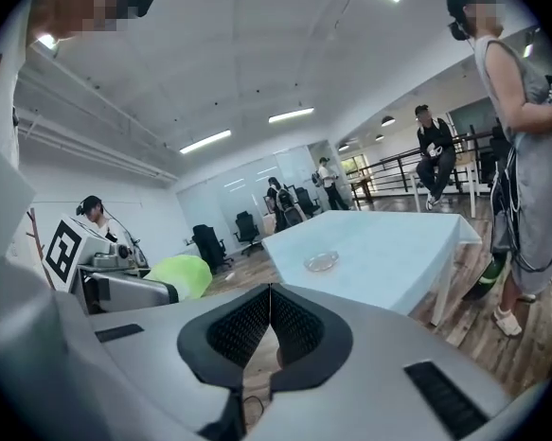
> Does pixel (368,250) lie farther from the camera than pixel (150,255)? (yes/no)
no
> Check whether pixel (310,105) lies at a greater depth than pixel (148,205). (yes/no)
yes
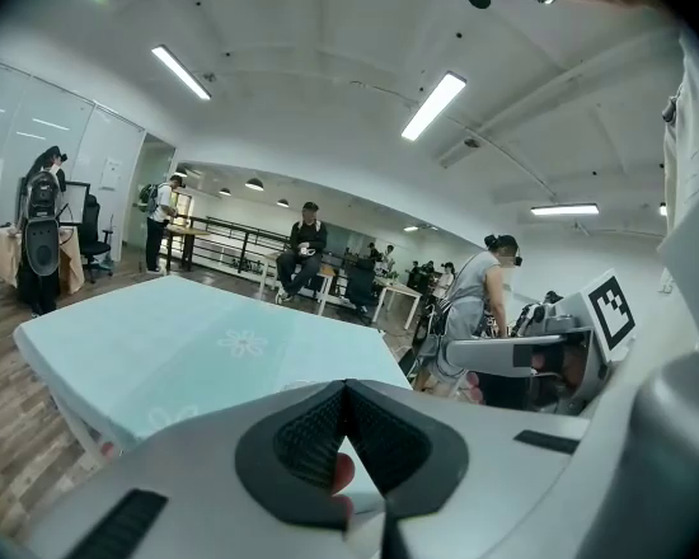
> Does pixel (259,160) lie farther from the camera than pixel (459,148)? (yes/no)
yes
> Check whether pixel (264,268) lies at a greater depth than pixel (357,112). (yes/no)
no
